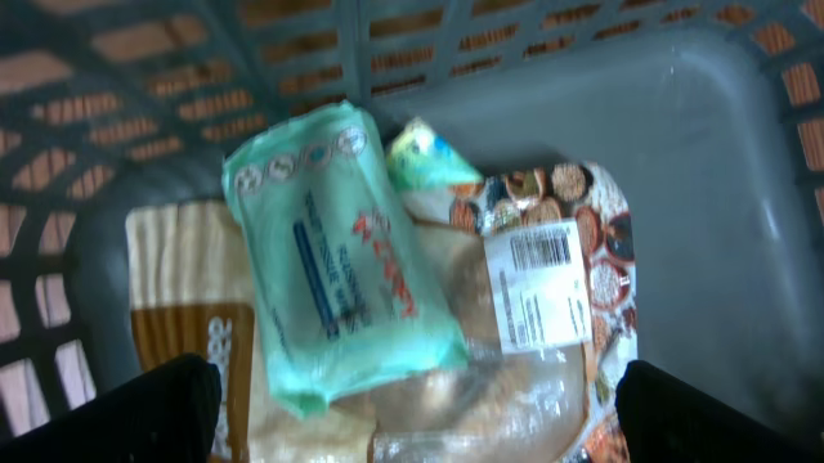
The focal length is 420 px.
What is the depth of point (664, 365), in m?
0.226
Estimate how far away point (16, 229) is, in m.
0.148
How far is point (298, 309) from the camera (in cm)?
15.4
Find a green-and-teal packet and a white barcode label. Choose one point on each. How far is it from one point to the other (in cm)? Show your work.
Green-and-teal packet: at (358, 326), depth ≈ 14.9 cm
White barcode label: at (533, 255), depth ≈ 17.0 cm
Difference across the image ≈ 7.2 cm
Depth difference = 17.0 - 14.9 = 2.1 cm
Straight-line distance = sqrt(difference across the image^2 + depth difference^2) = sqrt(7.2^2 + 2.1^2) = 7.5 cm
